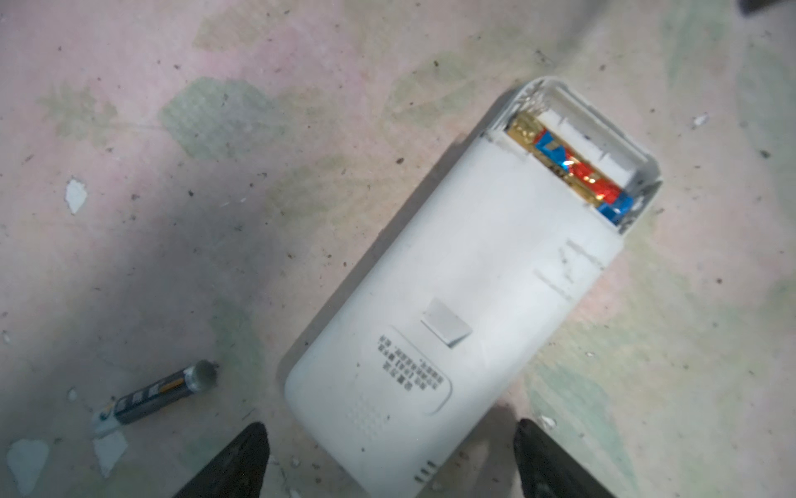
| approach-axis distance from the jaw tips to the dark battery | 9 mm. |
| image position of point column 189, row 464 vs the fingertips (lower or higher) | Lower. |
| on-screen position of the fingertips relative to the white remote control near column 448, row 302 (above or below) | Below. |
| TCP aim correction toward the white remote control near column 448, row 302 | 20 mm right and 41 mm up. |
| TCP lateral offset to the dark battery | 77 mm left. |
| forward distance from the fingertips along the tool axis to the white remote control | 11 mm. |
